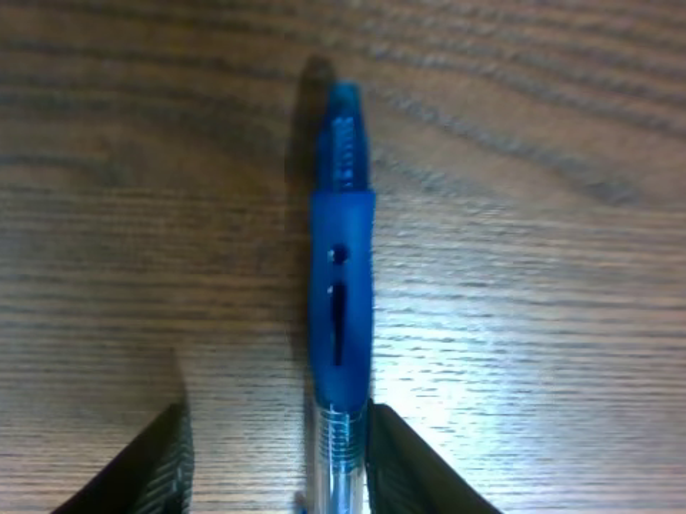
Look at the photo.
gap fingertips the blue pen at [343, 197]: 2 inches
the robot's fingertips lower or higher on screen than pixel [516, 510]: higher
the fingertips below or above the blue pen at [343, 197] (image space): below
